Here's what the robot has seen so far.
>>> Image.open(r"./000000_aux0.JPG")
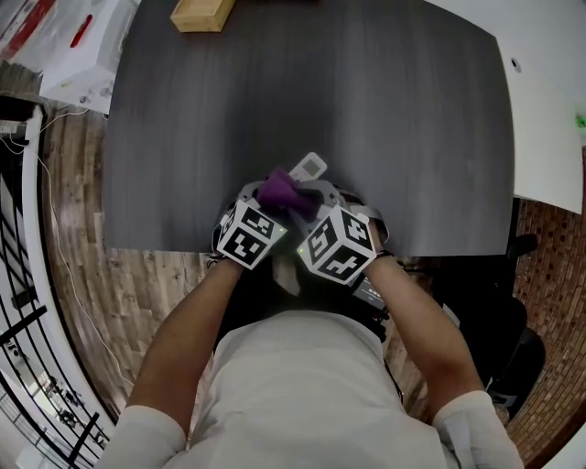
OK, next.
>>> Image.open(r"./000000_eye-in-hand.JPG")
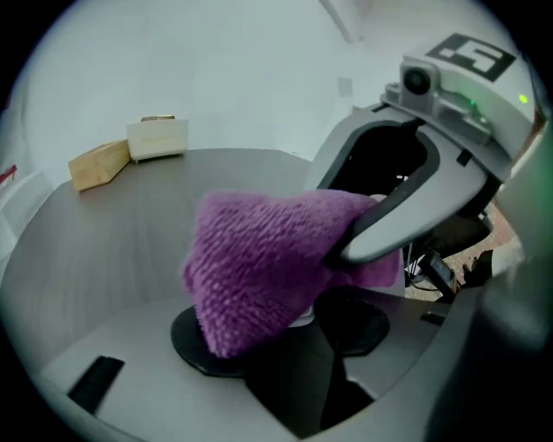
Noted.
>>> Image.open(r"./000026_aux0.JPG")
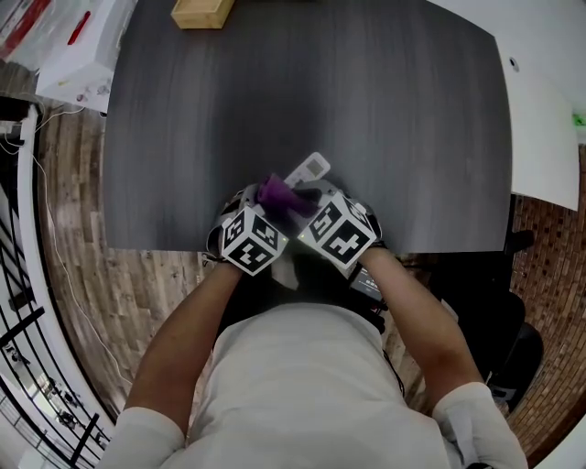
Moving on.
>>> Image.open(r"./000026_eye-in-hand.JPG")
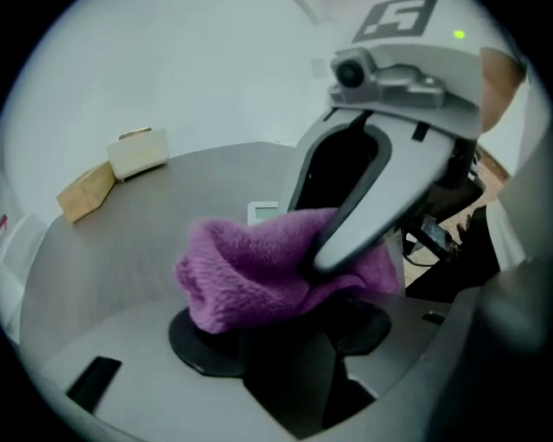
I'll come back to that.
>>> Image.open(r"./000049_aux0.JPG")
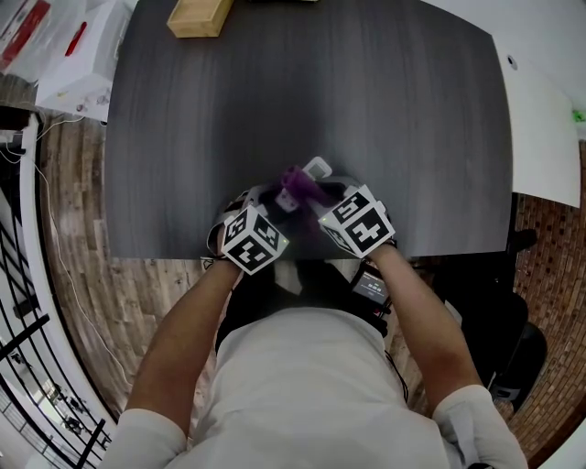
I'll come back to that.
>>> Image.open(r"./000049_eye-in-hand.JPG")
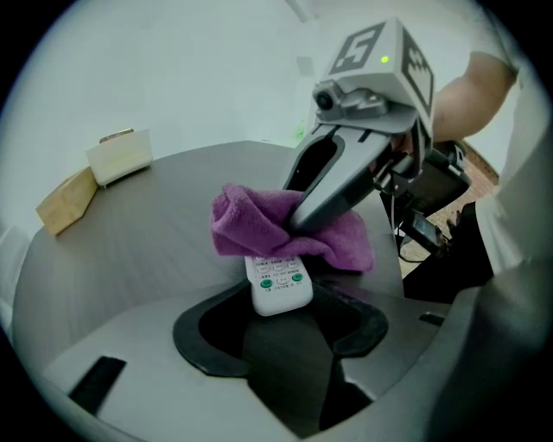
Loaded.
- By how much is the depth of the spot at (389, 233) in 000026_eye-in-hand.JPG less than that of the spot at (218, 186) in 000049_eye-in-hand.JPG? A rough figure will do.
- 18 centimetres
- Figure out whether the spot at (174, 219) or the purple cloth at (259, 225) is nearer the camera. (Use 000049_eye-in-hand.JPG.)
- the purple cloth at (259, 225)
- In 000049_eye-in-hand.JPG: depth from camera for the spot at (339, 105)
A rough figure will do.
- 8 centimetres
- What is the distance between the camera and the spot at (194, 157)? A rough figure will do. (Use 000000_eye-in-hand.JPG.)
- 39 centimetres
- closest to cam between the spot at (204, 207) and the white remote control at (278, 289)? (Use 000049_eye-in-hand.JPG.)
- the white remote control at (278, 289)
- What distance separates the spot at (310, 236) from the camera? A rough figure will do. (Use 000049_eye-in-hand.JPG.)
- 11 centimetres
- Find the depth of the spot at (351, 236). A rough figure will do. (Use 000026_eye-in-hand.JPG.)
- 7 centimetres
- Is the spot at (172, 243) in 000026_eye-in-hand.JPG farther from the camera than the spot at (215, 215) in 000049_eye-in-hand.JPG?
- yes
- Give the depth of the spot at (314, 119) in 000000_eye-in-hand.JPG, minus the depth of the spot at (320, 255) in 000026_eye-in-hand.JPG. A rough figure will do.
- 85 centimetres
